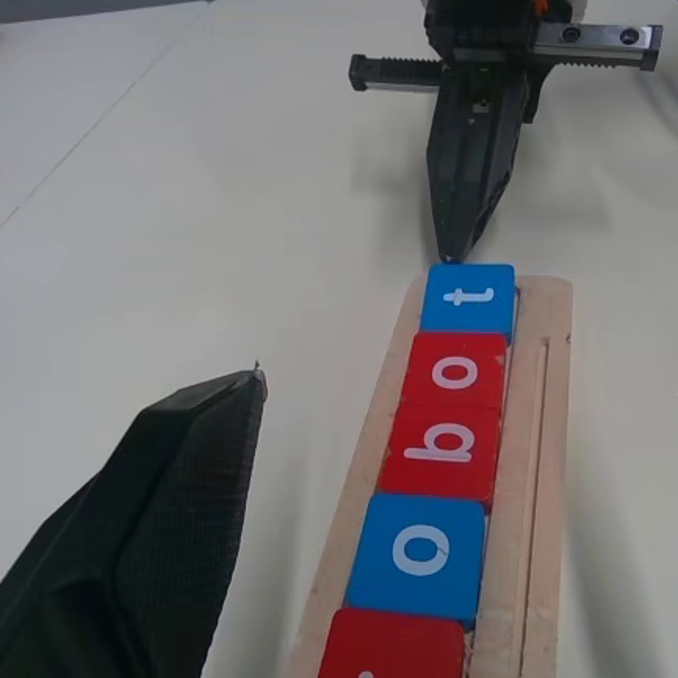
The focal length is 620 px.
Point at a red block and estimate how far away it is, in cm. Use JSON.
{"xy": [385, 659], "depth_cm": 11.1}
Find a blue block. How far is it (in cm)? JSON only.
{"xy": [420, 550], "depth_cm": 12.8}
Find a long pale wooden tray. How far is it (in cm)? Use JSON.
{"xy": [511, 645], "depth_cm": 11.5}
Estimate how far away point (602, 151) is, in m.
0.29
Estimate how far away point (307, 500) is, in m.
0.17
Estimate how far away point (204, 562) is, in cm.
7.5
